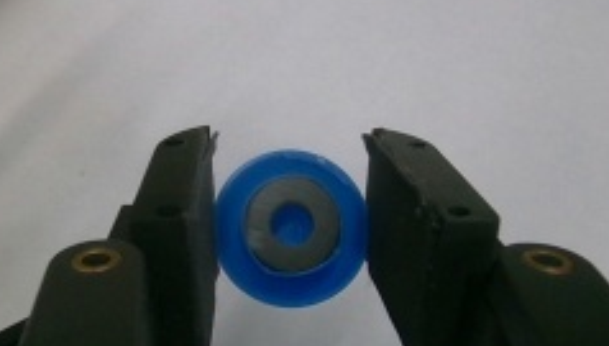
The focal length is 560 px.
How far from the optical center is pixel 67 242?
14.1 cm

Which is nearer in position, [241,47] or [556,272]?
[556,272]

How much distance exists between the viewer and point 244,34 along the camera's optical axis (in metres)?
0.175

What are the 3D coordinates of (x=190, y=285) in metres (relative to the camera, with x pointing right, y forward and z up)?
(-0.018, 0.084, -0.017)

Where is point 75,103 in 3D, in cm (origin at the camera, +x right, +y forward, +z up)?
(-6.5, 15.6, 2.0)

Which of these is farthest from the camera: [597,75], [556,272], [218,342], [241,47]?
[597,75]

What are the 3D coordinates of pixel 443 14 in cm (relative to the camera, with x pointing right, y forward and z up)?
(4.6, 19.4, 5.2)

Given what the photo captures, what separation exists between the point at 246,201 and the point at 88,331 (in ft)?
0.168

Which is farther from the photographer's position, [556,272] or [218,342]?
[218,342]

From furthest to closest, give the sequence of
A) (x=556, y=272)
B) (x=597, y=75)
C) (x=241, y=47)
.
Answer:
(x=597, y=75) → (x=241, y=47) → (x=556, y=272)

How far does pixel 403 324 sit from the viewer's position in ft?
0.308

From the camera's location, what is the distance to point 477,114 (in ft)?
0.597

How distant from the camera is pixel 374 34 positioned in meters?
0.185

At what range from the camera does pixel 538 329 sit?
0.067 metres

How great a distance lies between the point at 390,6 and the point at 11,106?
12.2cm

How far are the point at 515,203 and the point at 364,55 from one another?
0.065 meters

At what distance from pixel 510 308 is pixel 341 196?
0.141 ft

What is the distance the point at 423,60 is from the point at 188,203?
0.121m

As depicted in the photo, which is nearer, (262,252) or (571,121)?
(262,252)

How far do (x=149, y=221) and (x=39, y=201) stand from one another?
78 millimetres

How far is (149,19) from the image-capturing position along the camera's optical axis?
17.1cm

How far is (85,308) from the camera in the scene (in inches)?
2.58

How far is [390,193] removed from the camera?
102 mm
